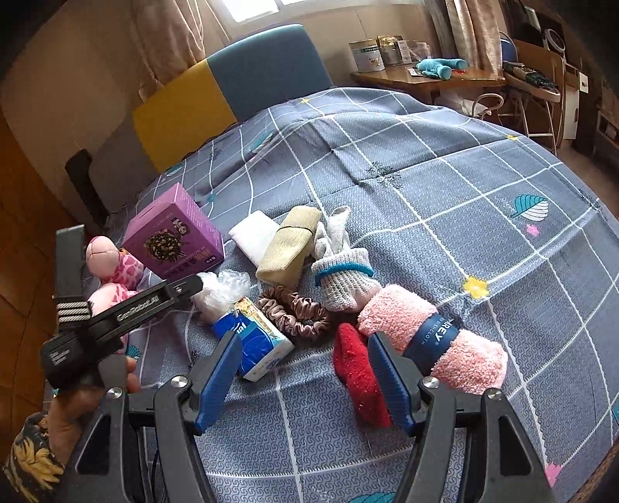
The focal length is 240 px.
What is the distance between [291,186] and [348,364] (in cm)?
30.4

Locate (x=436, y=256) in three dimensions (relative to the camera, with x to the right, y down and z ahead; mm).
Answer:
(134, -14, 214)

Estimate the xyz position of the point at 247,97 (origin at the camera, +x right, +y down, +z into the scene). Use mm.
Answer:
(-197, -604, 655)

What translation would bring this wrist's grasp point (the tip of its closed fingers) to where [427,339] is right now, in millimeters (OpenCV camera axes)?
(84, 11, 14)

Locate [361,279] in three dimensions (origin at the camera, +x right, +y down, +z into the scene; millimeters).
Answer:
(48, 7, 198)

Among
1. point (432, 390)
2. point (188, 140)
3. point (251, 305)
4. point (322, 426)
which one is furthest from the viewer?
point (188, 140)

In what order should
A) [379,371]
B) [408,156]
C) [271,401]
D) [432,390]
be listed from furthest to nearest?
[408,156], [271,401], [379,371], [432,390]

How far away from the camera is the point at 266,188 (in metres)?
0.411

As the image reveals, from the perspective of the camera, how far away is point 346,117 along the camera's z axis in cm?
38.5

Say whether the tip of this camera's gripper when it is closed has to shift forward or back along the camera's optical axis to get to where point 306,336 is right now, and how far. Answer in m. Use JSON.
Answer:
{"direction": "forward", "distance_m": 0.086}

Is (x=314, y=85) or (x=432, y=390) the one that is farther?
(x=314, y=85)

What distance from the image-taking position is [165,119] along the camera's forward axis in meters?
0.648

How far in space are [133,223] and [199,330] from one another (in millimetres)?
176

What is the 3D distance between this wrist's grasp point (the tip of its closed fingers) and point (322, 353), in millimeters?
85

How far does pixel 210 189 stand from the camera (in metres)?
0.518

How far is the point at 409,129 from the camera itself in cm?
33.2

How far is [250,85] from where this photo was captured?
0.628m

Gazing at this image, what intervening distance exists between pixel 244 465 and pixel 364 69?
1.291 metres

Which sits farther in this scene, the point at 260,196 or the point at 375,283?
the point at 260,196

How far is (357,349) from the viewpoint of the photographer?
0.160 m

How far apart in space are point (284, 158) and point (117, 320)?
0.403m

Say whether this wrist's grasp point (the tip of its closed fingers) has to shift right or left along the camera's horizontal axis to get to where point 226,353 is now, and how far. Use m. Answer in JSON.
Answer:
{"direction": "left", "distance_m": 0.035}

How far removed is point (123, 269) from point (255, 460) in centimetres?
38.9

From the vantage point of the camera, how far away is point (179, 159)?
29.62 inches

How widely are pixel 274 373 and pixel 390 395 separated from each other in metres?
0.147

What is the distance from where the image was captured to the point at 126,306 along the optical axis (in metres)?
0.129

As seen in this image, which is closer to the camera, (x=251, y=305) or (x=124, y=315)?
(x=124, y=315)
